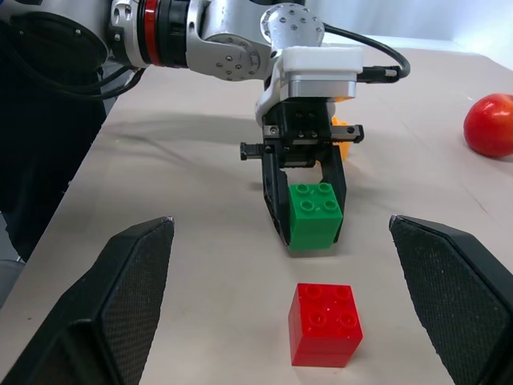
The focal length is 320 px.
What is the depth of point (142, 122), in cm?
36.4
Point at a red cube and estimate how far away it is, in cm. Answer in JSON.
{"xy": [325, 329], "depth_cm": 15.8}
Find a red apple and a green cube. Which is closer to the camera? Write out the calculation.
Red apple: at (489, 120), depth ≈ 35.5 cm
Green cube: at (316, 214), depth ≈ 20.8 cm
Comparison: 20.8 < 35.5
Closer: green cube
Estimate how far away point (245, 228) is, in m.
0.247
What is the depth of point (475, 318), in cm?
6.4
